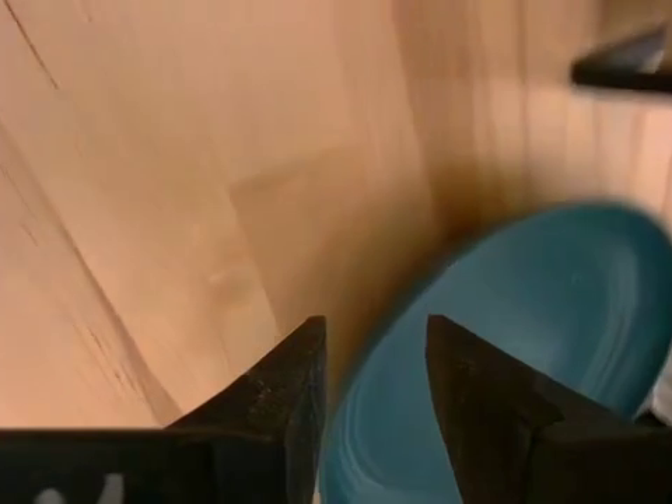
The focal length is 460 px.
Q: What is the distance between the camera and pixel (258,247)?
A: 146 millimeters
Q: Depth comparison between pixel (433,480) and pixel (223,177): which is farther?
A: Pixel (433,480)
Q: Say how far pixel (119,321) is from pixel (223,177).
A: 54 millimeters
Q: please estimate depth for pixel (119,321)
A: 138 millimeters
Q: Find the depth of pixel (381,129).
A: 147 millimeters
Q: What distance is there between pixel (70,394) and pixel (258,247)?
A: 74 millimeters
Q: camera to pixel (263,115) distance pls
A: 131 millimeters
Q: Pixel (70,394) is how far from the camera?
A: 140 millimeters
